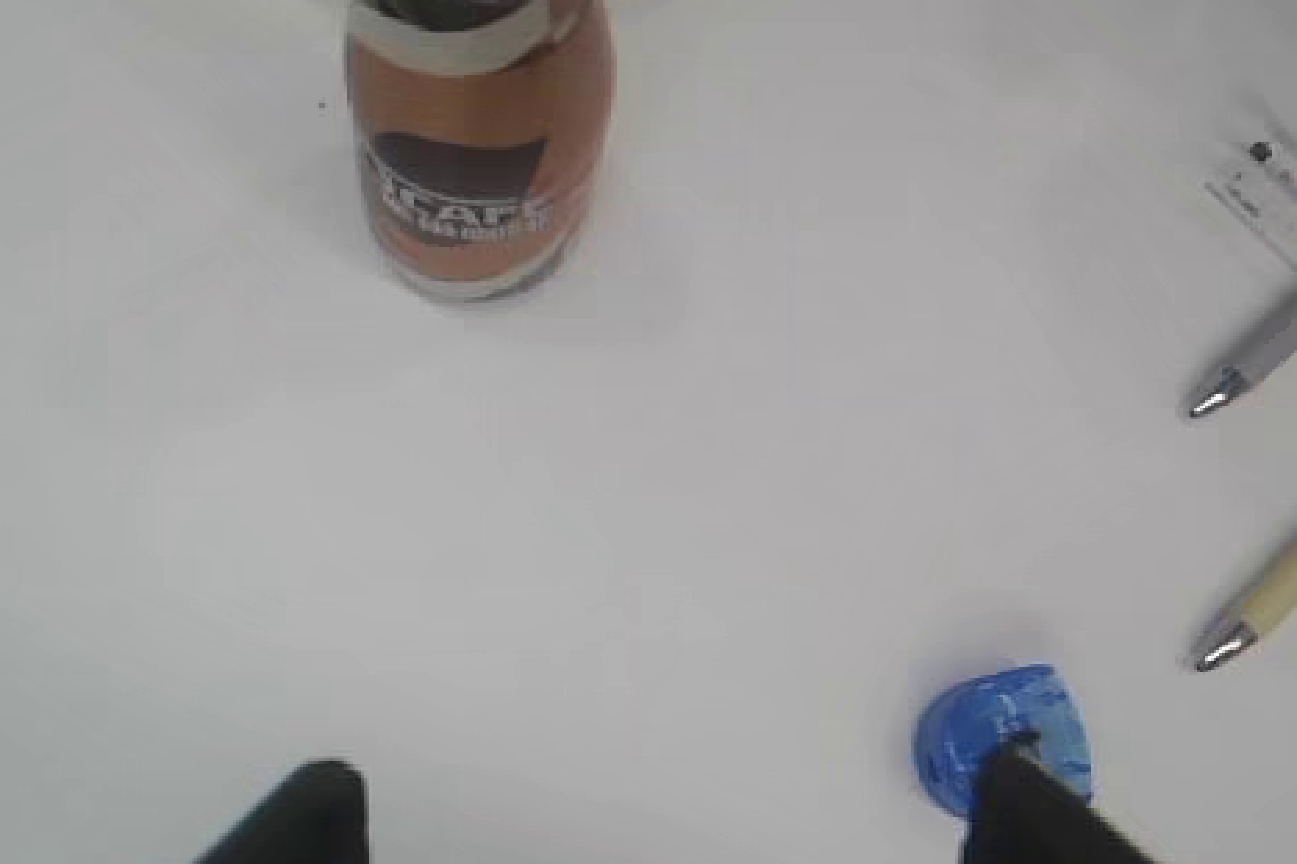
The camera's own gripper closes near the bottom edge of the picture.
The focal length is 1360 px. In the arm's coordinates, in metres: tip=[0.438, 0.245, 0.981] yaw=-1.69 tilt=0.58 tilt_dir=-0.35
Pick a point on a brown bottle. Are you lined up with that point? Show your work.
Brown bottle: at (479, 40)
Where the gripper would land: (523, 798)
Error right in the image ≈ -0.018 m
Error up in the image ≈ 0.136 m
Image right, in the arm's axes = (cos(yaw), sin(yaw)) = (cos(-1.69), sin(-1.69)) = (-0.119, -0.993)
Image up, in the arm's axes = (-sin(yaw), cos(yaw)) = (0.993, -0.119)
Move = error right * image right + error up * image up = -0.018 * (-0.119, -0.993) + 0.136 * (0.993, -0.119) = (0.137, 0.002) m
Target = tip + move = (0.438, 0.245) + (0.137, 0.002) = (0.575, 0.247) m
Length of the move = sqrt(0.137^2 + 0.002^2) = 0.137 m
Lined up (within 0.02 m)? 0.137 >= 0.02, so no
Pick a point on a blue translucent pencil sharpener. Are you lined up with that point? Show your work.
Blue translucent pencil sharpener: at (1020, 709)
Where the gripper would land: (523, 798)
Error right in the image ≈ 0.121 m
Error up in the image ≈ 0.023 m
Image right, in the arm's axes = (cos(yaw), sin(yaw)) = (cos(-1.69), sin(-1.69)) = (-0.119, -0.993)
Image up, in the arm's axes = (-sin(yaw), cos(yaw)) = (0.993, -0.119)
Move = error right * image right + error up * image up = 0.121 * (-0.119, -0.993) + 0.023 * (0.993, -0.119) = (0.008, -0.123) m
Target = tip + move = (0.438, 0.245) + (0.008, -0.123) = (0.446, 0.122) m
Length of the move = sqrt(0.008^2 + (-0.123)^2) = 0.123 m
Lined up (within 0.02 m)? 0.123 >= 0.02, so no
